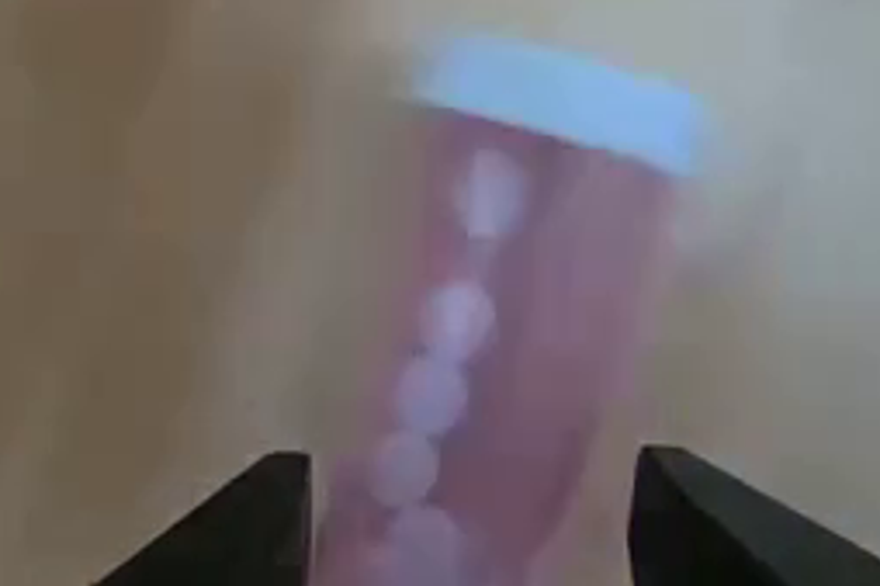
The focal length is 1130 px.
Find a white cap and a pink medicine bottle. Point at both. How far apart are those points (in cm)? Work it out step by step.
White cap: pixel (559, 102), depth ~ 11.6 cm
Pink medicine bottle: pixel (469, 386), depth ~ 11.8 cm
Offset in the image plane ~ 3.1 cm
Depth offset = 11.8 - 11.6 = 0.2 cm
Distance = sqrt(offset in the image plane**2 + depth offset**2) = sqrt(3.1**2 + 0.2**2) = 3.1 cm
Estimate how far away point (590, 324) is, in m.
0.119
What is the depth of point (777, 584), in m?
0.075
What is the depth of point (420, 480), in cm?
11.9
